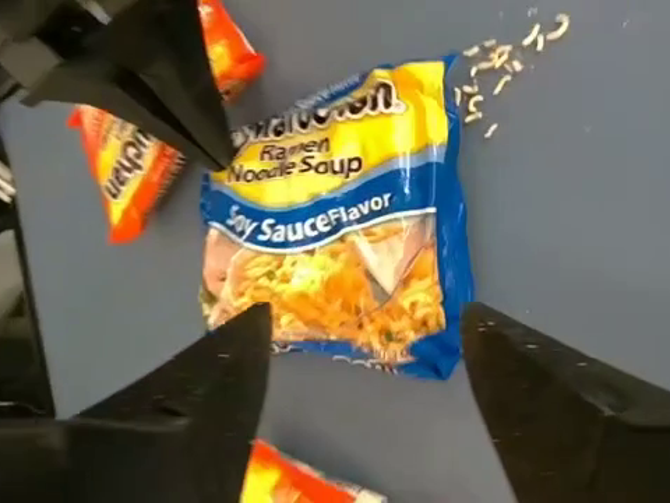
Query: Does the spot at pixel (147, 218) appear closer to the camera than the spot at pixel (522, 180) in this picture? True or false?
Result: False
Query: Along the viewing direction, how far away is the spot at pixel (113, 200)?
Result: 0.255 m
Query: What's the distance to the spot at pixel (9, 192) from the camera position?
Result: 0.433 m
